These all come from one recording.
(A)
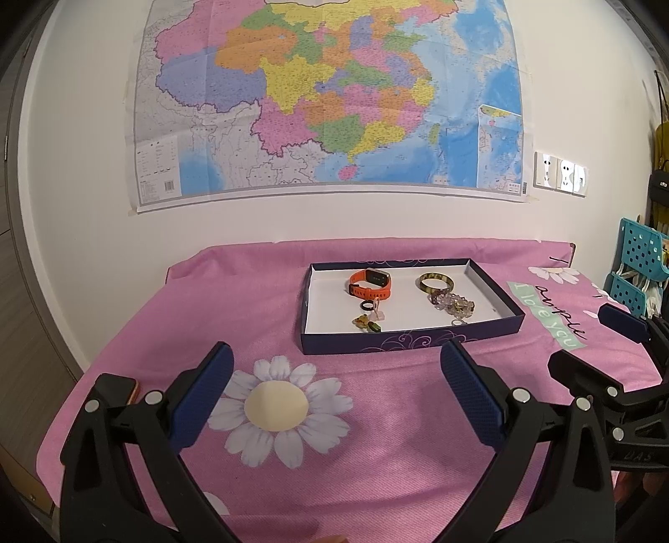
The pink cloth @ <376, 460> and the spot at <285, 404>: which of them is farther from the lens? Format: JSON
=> {"value": "spot at <285, 404>"}
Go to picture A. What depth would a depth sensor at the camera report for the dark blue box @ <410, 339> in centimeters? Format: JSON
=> {"value_cm": 28.2}
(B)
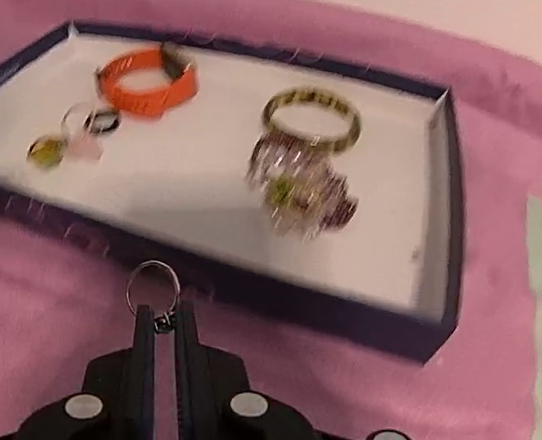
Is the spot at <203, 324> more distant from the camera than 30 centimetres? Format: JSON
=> {"value": false}
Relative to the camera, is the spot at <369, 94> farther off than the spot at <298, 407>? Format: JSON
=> {"value": true}
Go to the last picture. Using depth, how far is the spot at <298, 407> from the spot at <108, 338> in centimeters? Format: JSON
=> {"value_cm": 8.1}
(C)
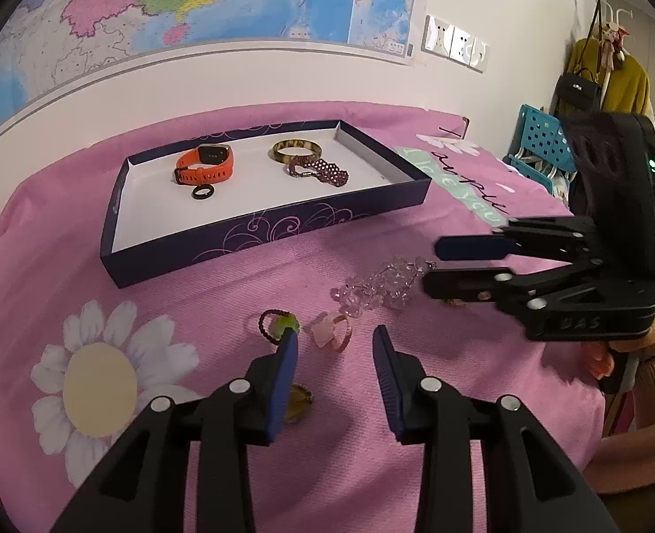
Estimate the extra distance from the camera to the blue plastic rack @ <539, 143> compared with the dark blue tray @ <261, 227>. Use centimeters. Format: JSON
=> {"value_cm": 48.8}
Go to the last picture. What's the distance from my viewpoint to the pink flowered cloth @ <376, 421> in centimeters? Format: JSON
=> {"value_cm": 12.2}
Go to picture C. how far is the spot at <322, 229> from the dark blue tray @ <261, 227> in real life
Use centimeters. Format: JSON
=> {"value_cm": 5.5}
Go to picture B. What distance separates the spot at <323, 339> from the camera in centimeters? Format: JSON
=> {"value_cm": 18.6}
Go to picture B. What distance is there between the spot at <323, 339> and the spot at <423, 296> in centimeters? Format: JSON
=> {"value_cm": 5.4}
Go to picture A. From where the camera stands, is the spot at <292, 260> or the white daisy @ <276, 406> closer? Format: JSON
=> {"value": "white daisy @ <276, 406>"}
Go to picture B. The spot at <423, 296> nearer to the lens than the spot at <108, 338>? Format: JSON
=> {"value": false}
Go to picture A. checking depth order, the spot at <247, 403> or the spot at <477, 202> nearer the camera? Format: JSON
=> {"value": "spot at <247, 403>"}
